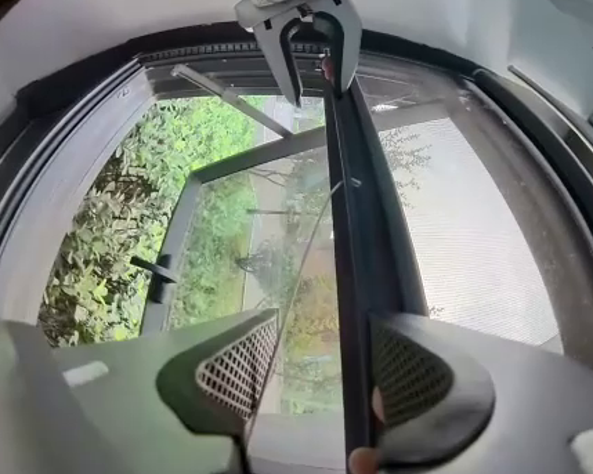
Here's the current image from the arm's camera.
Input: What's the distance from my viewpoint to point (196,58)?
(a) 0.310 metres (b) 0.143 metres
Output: (a) 0.310 metres
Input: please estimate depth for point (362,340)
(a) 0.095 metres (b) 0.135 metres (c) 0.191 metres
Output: (a) 0.095 metres
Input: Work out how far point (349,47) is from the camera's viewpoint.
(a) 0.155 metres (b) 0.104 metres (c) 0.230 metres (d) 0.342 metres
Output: (a) 0.155 metres
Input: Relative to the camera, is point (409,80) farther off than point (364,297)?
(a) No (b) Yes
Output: (b) Yes
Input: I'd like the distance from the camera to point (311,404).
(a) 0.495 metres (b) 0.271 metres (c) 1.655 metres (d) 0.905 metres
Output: (b) 0.271 metres
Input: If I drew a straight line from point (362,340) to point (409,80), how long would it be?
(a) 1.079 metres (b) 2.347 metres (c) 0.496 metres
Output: (c) 0.496 metres
